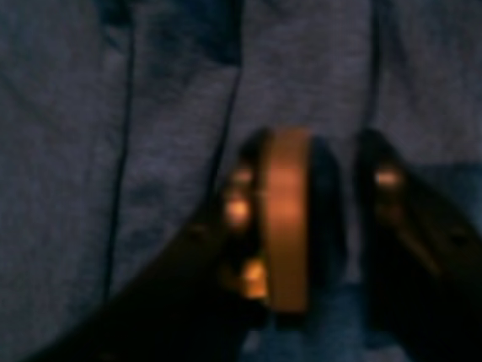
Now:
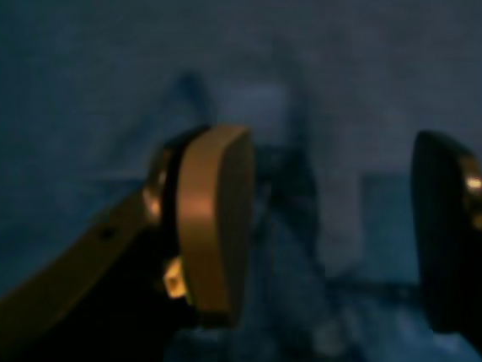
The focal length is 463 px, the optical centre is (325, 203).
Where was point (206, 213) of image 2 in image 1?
moved
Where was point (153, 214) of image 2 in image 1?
on the gripper
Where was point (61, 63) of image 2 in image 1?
out of view
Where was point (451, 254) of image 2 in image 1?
on the gripper
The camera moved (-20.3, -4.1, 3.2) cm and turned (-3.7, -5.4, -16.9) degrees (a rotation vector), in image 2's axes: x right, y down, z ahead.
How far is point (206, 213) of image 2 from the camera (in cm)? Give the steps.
Match in image 1: it moved, so can't triangulate
Estimated depth ≈ 8.4 cm
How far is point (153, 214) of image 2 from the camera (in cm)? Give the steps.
Match in image 1: it moves with the camera, so can't triangulate
Estimated depth ≈ 8.5 cm
